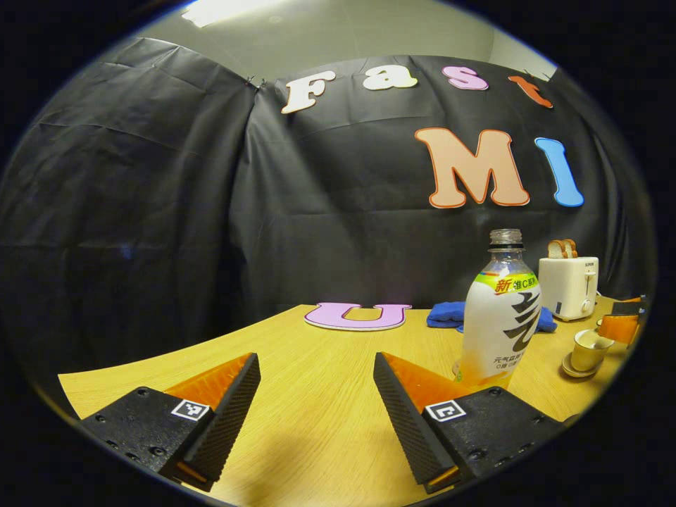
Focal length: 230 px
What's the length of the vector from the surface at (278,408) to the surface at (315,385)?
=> roughly 7.3 centimeters
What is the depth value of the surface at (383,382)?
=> roughly 11.8 centimeters
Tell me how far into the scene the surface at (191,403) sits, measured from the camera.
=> roughly 5.9 centimeters
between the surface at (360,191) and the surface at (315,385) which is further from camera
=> the surface at (360,191)
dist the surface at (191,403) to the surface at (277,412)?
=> roughly 18.9 centimeters
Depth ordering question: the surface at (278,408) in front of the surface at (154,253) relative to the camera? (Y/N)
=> Y
